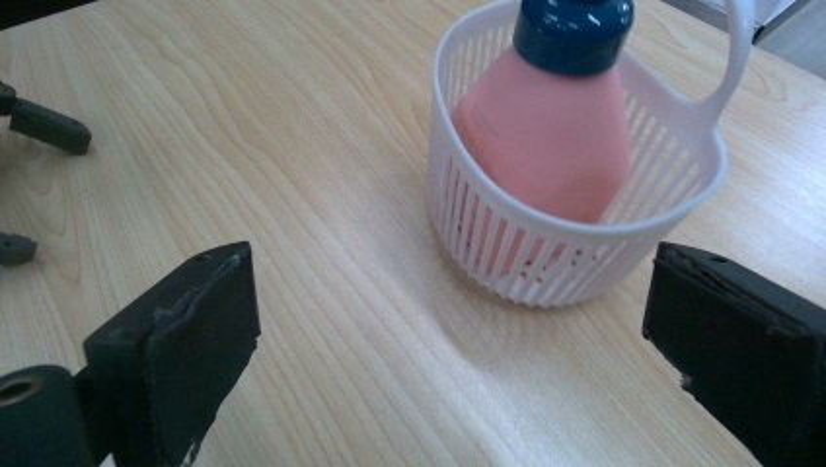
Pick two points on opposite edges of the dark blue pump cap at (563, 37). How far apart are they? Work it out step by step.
Real span: about 3.5 cm
Edge pixels: (515, 37), (624, 37)
Span in pixels = 624 - 515 = 109 px
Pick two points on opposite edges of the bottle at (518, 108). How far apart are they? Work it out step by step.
Real span: about 6.7 cm
Edge pixels: (456, 107), (624, 112)
Span in pixels = sqrt((624 - 456)^2 + (112 - 107)^2) = 168 px
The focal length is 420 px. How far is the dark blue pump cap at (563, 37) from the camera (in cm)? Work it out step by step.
Depth = focal length * real span / span in pixels = 420 * 3.5 / 109 = 13.5 cm
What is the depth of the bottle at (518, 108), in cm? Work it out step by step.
Depth = focal length * real span / span in pixels = 420 * 6.7 / 168 = 16.8 cm
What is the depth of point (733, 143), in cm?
28.6
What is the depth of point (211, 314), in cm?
7.3
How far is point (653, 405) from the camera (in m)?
0.194
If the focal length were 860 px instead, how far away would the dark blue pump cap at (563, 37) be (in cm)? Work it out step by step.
Depth = focal length * real span / span in pixels = 860 * 3.5 / 109 = 27.6 cm
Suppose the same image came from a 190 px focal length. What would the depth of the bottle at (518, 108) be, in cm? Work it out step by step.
Depth = focal length * real span / span in pixels = 190 * 6.7 / 168 = 7.6 cm
